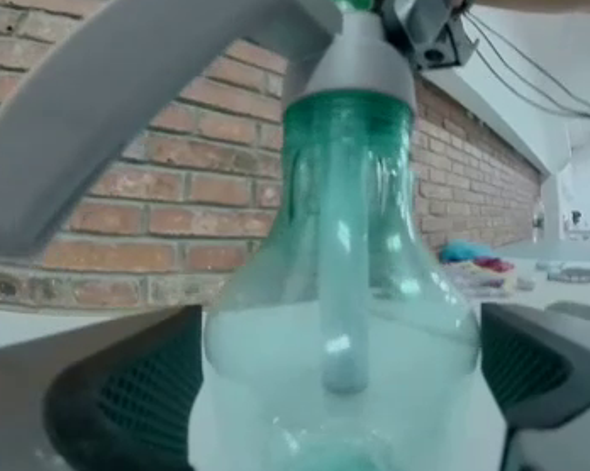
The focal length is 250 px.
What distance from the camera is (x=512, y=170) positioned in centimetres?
133.1

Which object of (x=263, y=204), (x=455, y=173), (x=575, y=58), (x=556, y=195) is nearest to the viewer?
(x=263, y=204)

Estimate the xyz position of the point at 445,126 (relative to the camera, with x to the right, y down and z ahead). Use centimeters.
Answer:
(57.6, -41.8, 81.6)

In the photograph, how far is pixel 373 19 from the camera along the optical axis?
84 mm

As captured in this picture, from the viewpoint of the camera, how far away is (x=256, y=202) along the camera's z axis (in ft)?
1.600

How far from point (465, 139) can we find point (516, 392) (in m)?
1.197

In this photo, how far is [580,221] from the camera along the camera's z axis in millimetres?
2479

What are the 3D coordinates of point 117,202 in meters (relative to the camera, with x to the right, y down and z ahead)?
(-0.277, -0.041, 0.375)

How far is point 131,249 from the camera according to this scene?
1.282 feet

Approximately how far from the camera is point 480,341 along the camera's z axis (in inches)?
2.80

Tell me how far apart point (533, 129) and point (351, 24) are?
6.641ft

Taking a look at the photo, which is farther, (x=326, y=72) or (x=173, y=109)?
(x=173, y=109)

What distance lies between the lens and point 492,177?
1.107m

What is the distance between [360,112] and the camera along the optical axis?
0.265 ft

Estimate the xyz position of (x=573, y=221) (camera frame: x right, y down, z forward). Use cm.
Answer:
(429.3, -0.1, 256.6)

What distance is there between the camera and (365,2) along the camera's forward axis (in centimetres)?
9.8

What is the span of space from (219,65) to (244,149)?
0.173 meters

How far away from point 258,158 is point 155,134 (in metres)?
0.188

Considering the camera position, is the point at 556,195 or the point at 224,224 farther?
the point at 556,195

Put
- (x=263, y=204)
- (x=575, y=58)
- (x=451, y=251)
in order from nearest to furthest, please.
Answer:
(x=263, y=204) < (x=451, y=251) < (x=575, y=58)

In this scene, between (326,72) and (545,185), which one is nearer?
(326,72)

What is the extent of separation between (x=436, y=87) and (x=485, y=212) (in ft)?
2.311

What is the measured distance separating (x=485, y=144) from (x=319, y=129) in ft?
4.730
